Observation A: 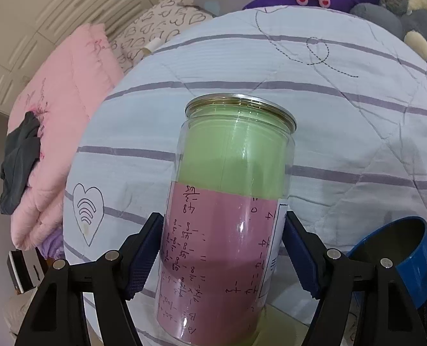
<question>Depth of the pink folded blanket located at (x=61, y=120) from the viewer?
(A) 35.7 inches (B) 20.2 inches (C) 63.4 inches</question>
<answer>B</answer>
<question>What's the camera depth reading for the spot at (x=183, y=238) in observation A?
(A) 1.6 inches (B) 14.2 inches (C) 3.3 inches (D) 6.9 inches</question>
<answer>C</answer>
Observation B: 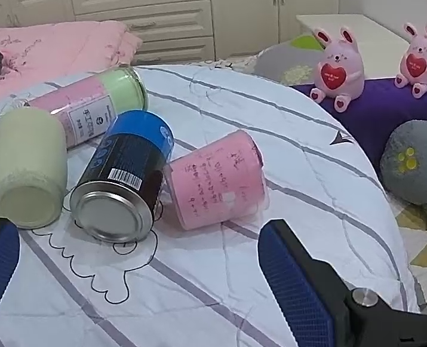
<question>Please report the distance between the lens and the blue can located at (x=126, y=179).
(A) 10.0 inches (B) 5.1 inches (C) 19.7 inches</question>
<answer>A</answer>
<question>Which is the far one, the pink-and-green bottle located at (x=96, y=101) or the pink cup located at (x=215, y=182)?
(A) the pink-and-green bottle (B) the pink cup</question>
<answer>A</answer>
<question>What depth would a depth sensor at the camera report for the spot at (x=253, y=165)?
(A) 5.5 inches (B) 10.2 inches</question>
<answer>B</answer>
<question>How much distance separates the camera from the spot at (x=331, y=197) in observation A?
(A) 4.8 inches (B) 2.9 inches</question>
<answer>A</answer>
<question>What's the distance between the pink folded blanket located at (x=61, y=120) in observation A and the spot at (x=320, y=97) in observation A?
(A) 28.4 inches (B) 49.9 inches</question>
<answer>A</answer>
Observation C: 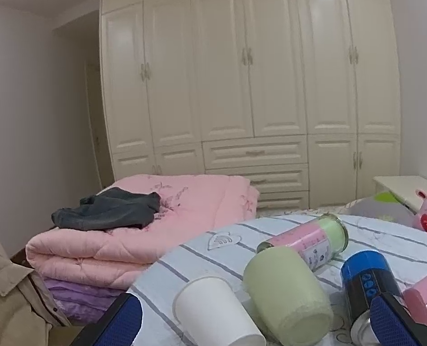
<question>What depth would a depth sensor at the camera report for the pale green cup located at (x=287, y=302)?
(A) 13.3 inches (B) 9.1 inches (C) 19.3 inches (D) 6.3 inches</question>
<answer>B</answer>
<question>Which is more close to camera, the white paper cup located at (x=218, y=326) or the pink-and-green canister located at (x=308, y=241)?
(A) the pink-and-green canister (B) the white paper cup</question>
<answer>B</answer>
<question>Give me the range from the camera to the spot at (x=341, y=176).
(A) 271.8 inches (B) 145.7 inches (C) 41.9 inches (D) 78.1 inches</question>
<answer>D</answer>
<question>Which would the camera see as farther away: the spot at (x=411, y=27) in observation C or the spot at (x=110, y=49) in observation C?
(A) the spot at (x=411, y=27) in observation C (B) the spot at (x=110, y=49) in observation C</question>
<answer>B</answer>
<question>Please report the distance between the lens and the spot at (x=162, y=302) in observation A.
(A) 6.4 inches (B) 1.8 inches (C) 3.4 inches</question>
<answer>C</answer>
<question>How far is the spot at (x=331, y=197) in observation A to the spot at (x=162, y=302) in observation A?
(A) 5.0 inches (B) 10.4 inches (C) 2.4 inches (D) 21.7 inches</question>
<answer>A</answer>
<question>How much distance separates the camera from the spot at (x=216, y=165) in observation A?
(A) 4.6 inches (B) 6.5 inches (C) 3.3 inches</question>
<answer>C</answer>
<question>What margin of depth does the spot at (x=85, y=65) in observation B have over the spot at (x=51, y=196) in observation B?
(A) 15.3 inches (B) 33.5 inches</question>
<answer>B</answer>
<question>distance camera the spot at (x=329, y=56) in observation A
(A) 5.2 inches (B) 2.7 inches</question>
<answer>A</answer>
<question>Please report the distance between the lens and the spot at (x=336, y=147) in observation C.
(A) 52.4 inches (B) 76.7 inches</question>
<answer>B</answer>
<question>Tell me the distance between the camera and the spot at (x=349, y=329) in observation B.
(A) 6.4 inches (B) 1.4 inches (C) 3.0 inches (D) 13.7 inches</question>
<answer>C</answer>
